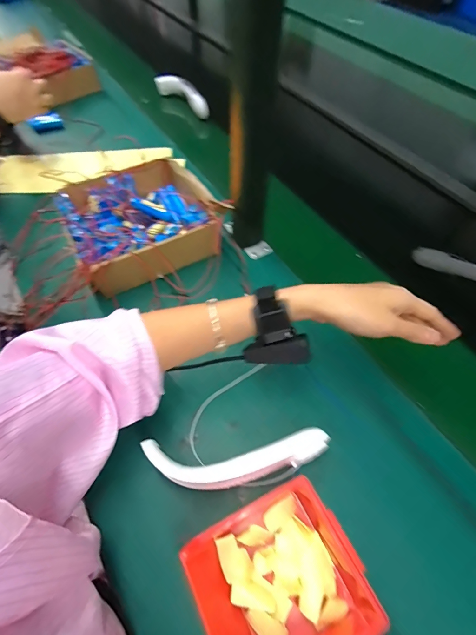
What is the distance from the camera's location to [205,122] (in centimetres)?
85.6

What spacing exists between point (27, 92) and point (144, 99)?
427mm

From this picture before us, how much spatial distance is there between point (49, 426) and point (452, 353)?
0.52m

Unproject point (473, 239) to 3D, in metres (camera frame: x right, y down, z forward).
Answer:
(0.723, -0.239, 1.006)

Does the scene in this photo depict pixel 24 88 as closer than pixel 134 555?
No

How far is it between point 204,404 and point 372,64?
1.46 metres

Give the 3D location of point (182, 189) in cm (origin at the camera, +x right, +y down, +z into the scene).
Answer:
(-9.2, -21.0, 54.2)

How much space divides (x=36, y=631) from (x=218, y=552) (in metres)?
0.17

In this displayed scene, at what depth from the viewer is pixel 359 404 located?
1.414 ft

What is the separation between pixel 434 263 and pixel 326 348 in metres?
0.25

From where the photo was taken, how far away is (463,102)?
1.14m

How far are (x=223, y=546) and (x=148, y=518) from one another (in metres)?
0.08

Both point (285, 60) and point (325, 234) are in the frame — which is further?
point (285, 60)

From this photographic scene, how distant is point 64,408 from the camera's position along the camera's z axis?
10.02 inches

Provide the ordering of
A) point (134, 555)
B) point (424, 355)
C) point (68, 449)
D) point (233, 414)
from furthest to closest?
point (424, 355) → point (233, 414) → point (134, 555) → point (68, 449)

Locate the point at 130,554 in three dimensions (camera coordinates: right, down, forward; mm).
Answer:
(-105, 232, 321)

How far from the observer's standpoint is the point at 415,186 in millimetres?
1070

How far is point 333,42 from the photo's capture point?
1266 millimetres

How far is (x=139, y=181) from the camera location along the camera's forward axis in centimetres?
59.0

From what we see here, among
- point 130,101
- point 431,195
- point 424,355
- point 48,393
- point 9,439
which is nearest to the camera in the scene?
point 9,439

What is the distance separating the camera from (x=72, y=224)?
0.51 metres

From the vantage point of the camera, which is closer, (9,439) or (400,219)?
(9,439)

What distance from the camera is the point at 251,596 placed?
0.30 metres
